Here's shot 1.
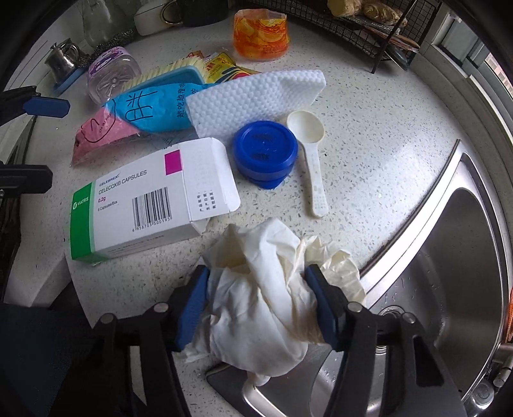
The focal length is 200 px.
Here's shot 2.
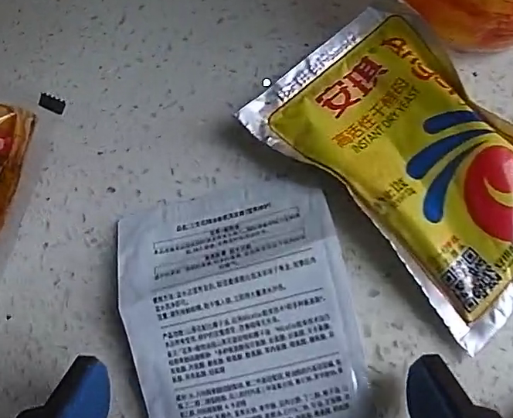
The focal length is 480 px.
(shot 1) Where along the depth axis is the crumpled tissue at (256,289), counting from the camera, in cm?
9 centimetres

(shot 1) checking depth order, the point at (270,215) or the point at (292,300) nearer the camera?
the point at (292,300)

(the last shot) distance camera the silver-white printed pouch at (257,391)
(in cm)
12 centimetres

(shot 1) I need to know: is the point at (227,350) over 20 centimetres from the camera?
no

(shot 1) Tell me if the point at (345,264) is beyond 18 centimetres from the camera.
no

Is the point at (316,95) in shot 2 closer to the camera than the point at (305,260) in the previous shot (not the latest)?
no

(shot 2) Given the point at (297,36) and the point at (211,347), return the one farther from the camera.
the point at (297,36)

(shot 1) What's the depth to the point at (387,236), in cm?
12 centimetres

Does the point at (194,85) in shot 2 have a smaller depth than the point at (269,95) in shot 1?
no

